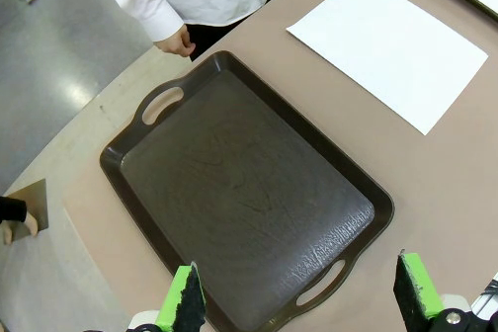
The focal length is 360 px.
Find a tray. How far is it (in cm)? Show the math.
Location: (233, 186)
Edges: (170, 269), (308, 121)
Size in pixels = sqrt((308 - 170)^2 + (269 - 121)^2) = 202 px
True size ≈ 29.1 cm
Depth = focal length * true size / size in pixels = 360 * 29.1 / 202 = 51.9 cm
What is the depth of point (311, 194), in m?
0.50
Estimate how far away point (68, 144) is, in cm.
166.2
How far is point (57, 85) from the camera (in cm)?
184.4
